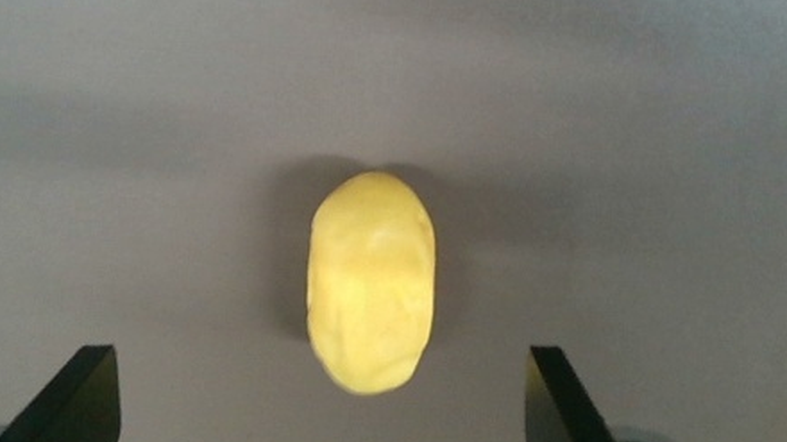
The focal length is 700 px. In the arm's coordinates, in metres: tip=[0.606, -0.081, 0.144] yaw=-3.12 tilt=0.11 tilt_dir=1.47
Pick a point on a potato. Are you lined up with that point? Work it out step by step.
Potato: pixel (371, 237)
Where the gripper would land: (341, 248)
Offset right in the image ≈ 0.011 m
Offset up in the image ≈ 0.003 m
Image right, in the arm's axes = (cos(yaw), sin(yaw)) = (cos(-3.12), sin(-3.12)) = (-1.000, -0.022)
Image up, in the arm's axes = (-sin(yaw), cos(yaw)) = (0.022, -1.000)
Move = offset right × image right + offset up × image up = 0.011 × (-1.000, -0.022) + 0.003 × (0.022, -1.000) = (-0.011, -0.003) m
Target = tip + move = (0.606, -0.081) + (-0.011, -0.003) = (0.595, -0.084) m
Length of the move = √((-0.011)² + (-0.003)²) = 0.011 m
Lined up (within 0.02 m)? 0.011 < 0.02, so yes
